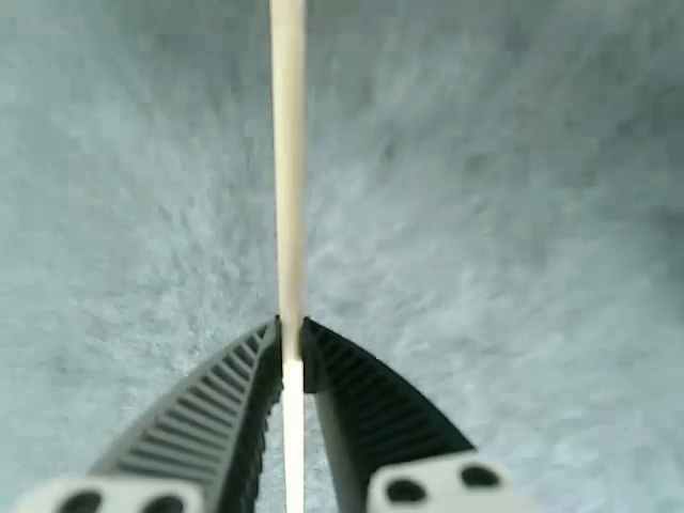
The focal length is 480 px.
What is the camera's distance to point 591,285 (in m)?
0.211

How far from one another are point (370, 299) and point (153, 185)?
0.097 m

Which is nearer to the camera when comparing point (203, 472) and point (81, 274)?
point (203, 472)

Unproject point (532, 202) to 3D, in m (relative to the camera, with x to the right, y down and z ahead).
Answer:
(0.077, -0.022, 0.194)

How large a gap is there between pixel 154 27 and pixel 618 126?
172 mm

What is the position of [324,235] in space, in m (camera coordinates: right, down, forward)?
(-0.006, -0.009, 0.193)

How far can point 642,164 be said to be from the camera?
192 mm

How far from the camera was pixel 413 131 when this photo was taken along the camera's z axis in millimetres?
181

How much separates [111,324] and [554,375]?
198 millimetres

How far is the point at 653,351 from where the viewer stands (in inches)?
8.75

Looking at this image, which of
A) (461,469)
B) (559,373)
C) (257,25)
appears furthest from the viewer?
(559,373)

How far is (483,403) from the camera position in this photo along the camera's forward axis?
0.745 feet

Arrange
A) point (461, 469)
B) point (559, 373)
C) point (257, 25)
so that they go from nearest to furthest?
point (461, 469) → point (257, 25) → point (559, 373)

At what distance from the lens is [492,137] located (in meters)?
0.184

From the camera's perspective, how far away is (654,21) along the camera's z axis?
6.80 inches

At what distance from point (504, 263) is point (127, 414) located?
181mm

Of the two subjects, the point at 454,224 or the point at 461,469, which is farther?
the point at 454,224

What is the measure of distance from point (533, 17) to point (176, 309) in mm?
176

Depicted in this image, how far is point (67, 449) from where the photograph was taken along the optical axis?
0.752 feet

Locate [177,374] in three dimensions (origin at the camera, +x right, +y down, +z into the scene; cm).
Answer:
(-7.2, 5.2, 21.5)

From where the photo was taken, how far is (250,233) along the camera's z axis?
19.2 cm

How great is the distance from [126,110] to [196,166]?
1.17 inches
